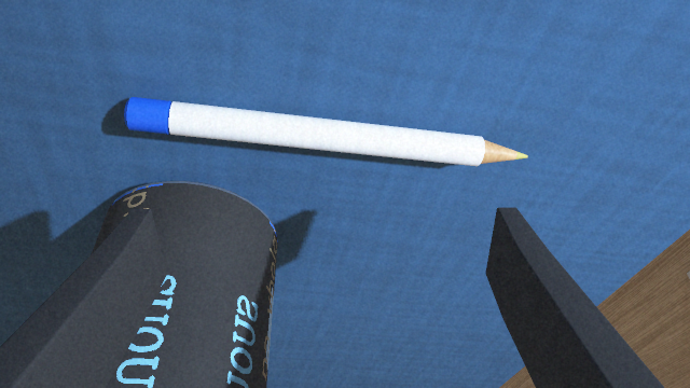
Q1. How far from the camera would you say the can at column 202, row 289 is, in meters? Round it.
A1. around 0.15m

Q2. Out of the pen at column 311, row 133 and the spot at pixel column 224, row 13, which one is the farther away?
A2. the pen at column 311, row 133

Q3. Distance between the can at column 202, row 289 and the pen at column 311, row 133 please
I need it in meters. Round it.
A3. around 0.06m

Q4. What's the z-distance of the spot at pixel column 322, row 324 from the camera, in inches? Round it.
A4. around 10in

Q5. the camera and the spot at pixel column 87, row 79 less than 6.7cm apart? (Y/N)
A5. N

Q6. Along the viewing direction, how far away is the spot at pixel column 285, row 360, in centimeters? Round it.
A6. around 30cm

